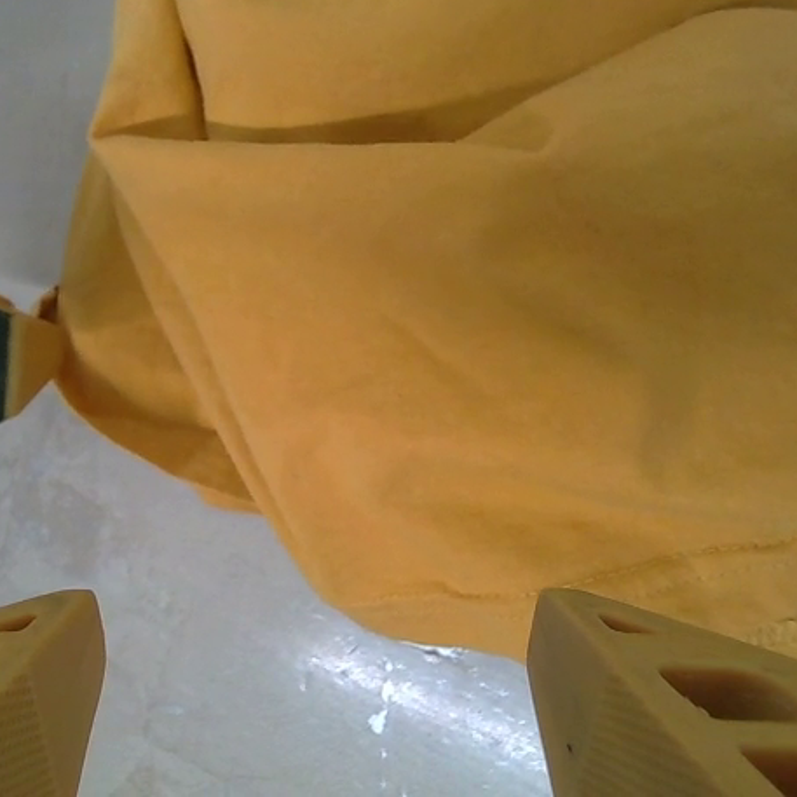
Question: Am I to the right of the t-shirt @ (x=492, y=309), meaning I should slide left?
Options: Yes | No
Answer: No

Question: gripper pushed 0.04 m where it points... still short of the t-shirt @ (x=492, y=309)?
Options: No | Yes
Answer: Yes

